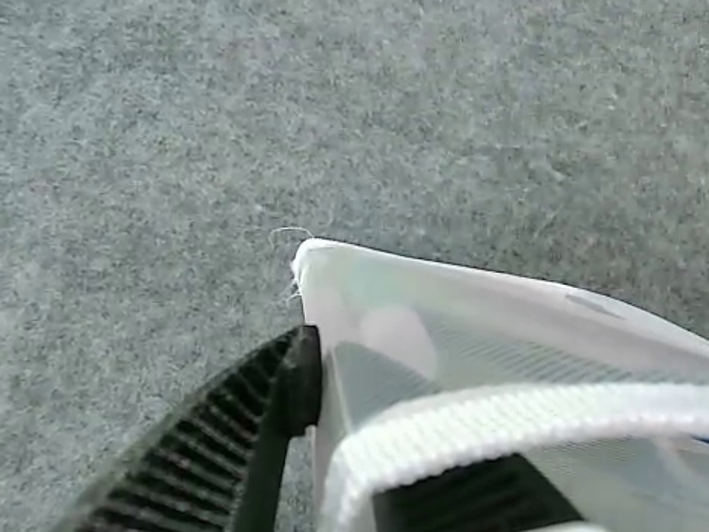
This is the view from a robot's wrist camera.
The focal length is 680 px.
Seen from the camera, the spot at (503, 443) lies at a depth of 9 centimeters.
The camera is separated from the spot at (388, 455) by 9 centimeters.
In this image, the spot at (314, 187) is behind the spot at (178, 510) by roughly 18 centimeters.
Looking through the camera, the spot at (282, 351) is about 14 centimeters away.
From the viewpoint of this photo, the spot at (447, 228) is 28 centimeters away.
